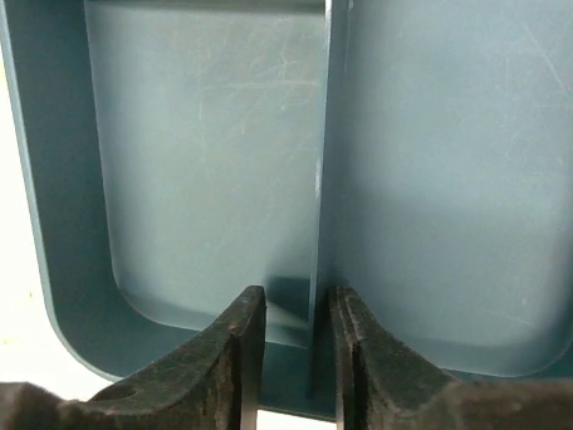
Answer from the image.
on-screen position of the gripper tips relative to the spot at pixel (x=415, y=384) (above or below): above
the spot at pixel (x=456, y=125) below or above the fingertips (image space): above
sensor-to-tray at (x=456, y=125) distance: 129mm
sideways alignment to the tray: 43mm right
